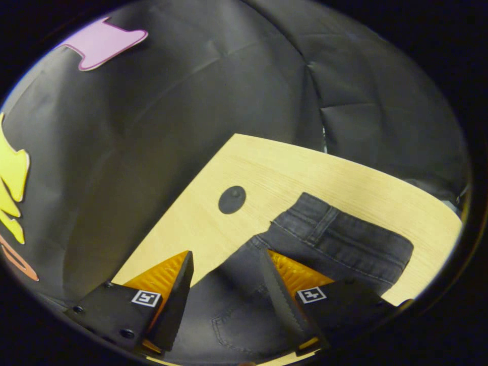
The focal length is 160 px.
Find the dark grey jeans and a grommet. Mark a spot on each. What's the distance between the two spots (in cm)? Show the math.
Dark grey jeans: pixel (344, 239), depth ≈ 11.8 cm
Grommet: pixel (231, 199), depth ≈ 26.5 cm
Difference in the image plane ≈ 11.0 cm
Depth difference = 26.5 - 11.8 = 14.7 cm
Total distance = sqrt(difference in the image plane^2 + depth difference^2) = sqrt(11.0^2 + 14.7^2) = 18.4 cm
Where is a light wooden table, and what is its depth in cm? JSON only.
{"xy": [284, 162], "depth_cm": 24.3}
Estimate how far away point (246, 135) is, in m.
0.357
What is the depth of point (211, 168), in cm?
35.8
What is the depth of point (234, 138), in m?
0.382
